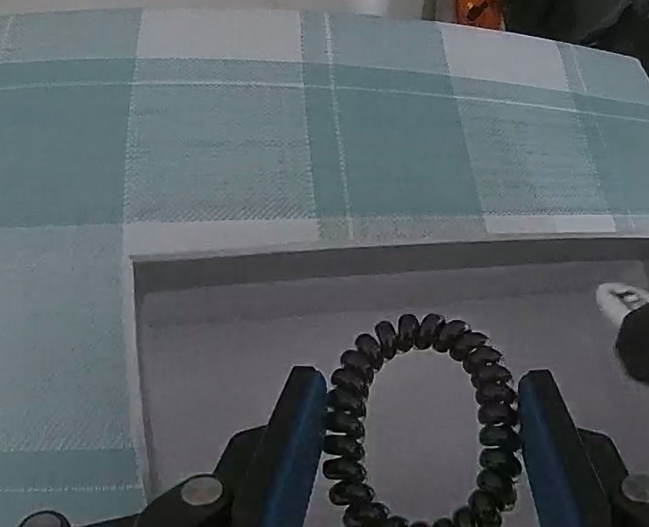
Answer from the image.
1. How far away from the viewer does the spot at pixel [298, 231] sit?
Measured from the camera, the spot at pixel [298, 231] is 20.2 centimetres away.
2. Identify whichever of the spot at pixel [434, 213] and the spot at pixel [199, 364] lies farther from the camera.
Depth comparison of the spot at pixel [434, 213] and the spot at pixel [199, 364]: the farther is the spot at pixel [434, 213].
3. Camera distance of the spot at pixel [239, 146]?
From where the picture was taken, the spot at pixel [239, 146] is about 20.7 centimetres away.
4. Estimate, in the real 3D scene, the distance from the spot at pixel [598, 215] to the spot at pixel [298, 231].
The vector from the spot at pixel [598, 215] to the spot at pixel [298, 231] has a length of 14.5 centimetres.
